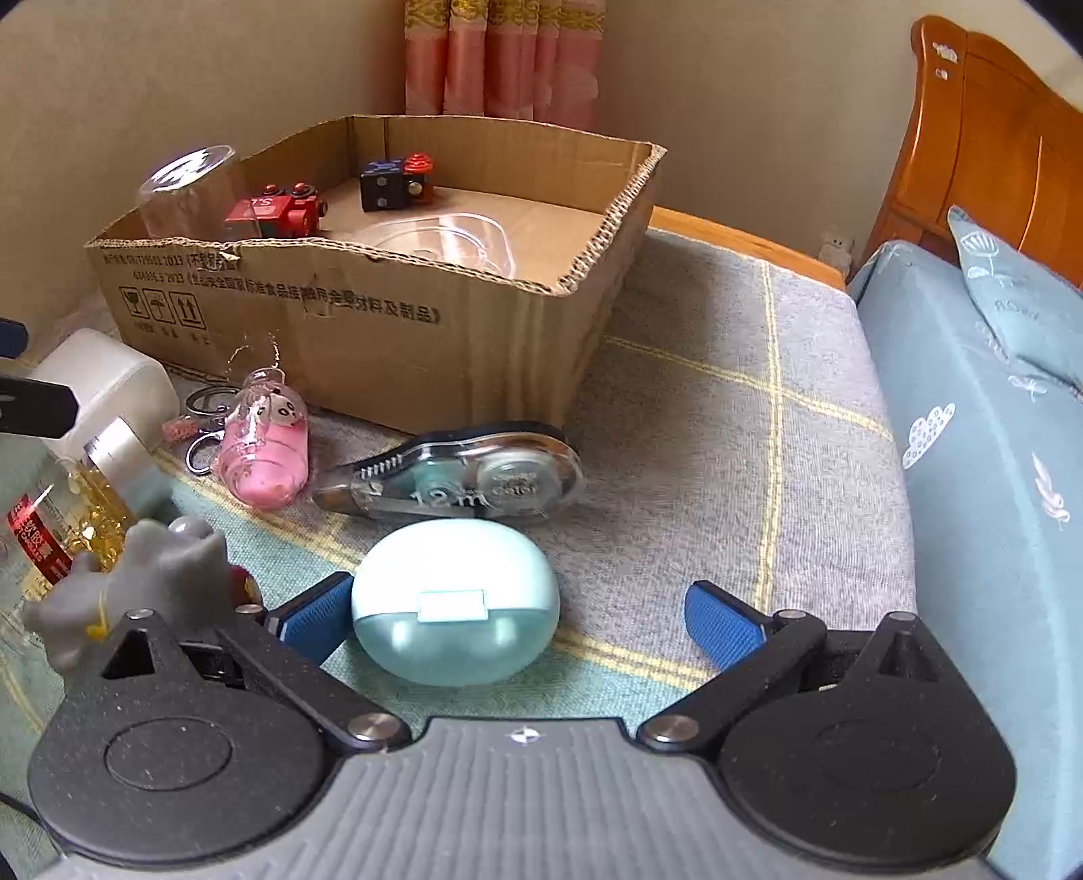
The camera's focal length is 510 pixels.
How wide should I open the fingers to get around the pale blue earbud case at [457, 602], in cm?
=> 5.2 cm
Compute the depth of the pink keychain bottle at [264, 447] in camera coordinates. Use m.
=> 0.154 m
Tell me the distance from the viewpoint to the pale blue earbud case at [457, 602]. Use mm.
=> 115 mm
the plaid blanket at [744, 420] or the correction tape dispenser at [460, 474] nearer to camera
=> The correction tape dispenser
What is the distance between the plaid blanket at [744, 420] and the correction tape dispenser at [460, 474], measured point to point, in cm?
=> 13.7 cm
